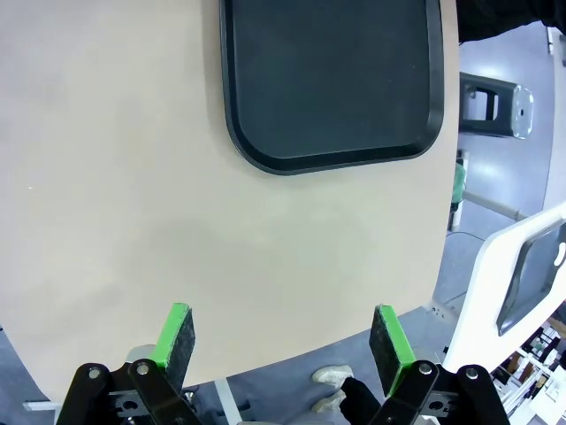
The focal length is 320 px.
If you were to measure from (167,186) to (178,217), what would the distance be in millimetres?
31

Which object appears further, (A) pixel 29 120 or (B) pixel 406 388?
(A) pixel 29 120

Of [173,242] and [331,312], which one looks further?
[331,312]

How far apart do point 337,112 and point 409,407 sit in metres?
0.283

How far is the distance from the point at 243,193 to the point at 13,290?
10.34 inches

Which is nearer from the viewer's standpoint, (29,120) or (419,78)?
(29,120)

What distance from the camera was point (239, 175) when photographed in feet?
0.960

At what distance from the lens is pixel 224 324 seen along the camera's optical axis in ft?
1.115

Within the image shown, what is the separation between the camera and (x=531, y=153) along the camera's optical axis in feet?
6.532

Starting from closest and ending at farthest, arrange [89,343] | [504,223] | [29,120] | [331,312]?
1. [29,120]
2. [89,343]
3. [331,312]
4. [504,223]

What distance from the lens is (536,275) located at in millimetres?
688

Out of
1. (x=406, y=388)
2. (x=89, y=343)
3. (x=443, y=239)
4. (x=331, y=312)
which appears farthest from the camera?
(x=443, y=239)

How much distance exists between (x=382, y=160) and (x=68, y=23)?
1.106 ft

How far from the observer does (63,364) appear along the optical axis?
0.906 feet

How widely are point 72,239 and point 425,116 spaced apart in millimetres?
410

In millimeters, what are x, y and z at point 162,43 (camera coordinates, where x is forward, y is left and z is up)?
(225, 102, 147)

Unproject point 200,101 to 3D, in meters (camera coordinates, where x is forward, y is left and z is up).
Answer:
(0.255, 0.072, 0.102)

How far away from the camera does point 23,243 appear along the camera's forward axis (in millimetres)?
226

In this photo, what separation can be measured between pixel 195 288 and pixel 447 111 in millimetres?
379

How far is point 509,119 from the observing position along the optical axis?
1.163 metres

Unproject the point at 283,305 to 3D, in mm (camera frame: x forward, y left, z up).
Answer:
(364, 1, -100)

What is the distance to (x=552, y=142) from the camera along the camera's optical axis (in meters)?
2.150

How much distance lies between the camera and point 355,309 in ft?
1.366
